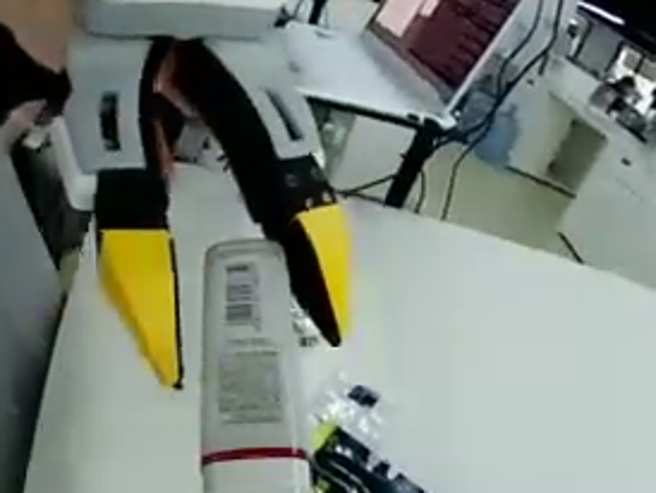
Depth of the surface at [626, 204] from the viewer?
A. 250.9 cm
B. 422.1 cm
A
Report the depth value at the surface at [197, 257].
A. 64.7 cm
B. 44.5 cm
B
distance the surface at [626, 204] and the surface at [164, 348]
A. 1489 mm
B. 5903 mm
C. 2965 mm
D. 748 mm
C
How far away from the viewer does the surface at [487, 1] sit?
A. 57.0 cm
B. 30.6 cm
A
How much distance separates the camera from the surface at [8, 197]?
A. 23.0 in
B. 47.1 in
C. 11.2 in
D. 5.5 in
C
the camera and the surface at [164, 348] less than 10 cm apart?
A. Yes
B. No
B
